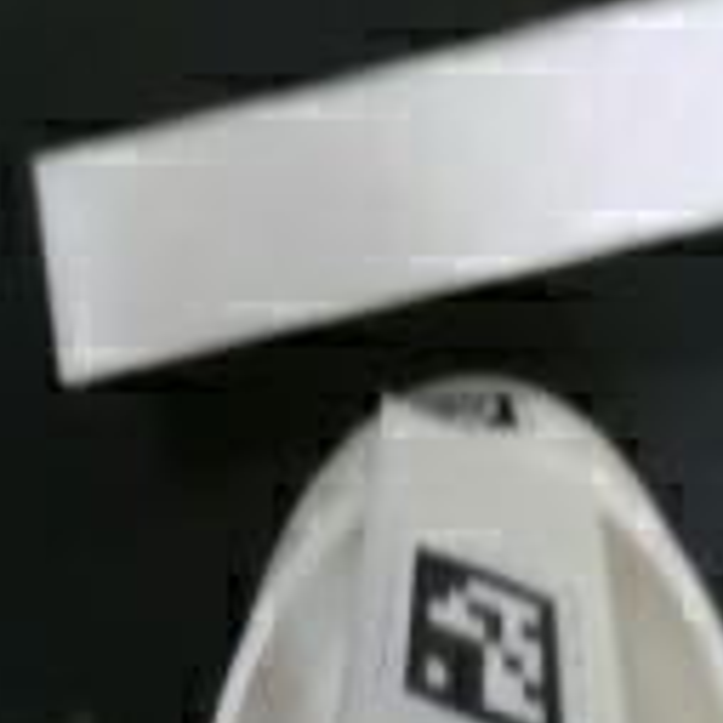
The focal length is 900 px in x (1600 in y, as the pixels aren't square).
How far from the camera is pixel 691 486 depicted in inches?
6.92

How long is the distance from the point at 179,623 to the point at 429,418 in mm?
67

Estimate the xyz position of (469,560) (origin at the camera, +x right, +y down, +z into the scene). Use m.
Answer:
(0.015, 0.016, 0.124)

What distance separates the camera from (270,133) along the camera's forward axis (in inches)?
5.70

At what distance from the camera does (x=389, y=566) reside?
0.120 m

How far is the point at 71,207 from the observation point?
0.484 ft

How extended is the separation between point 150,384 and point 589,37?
9.3 cm

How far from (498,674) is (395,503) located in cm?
2.4

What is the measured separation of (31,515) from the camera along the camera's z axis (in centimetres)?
18.5

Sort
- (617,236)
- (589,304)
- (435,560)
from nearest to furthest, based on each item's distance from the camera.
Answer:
(435,560)
(617,236)
(589,304)

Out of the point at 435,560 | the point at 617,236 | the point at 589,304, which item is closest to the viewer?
the point at 435,560

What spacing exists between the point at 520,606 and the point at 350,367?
0.065 metres

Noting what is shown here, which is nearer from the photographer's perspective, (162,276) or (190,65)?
(162,276)

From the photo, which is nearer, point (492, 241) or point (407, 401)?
point (492, 241)

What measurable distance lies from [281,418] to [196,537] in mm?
22

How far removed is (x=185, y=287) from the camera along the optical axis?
0.485 ft

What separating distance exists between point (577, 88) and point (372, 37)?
46 millimetres

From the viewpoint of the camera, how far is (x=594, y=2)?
0.169 m

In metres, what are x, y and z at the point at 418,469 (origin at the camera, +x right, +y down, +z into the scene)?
(0.009, 0.009, 0.135)

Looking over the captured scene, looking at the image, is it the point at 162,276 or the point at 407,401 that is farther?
the point at 407,401

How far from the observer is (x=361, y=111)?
144 millimetres

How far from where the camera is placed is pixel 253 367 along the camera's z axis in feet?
0.588

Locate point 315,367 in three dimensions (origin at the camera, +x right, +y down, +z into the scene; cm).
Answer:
(-0.9, 0.1, 17.8)
